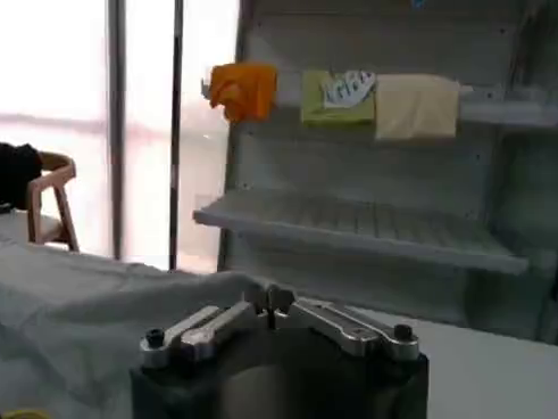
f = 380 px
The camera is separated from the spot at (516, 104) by 93.6 centimeters.
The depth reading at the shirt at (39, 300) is 44.3 centimeters.
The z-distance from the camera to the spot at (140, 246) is 192.3 centimeters.
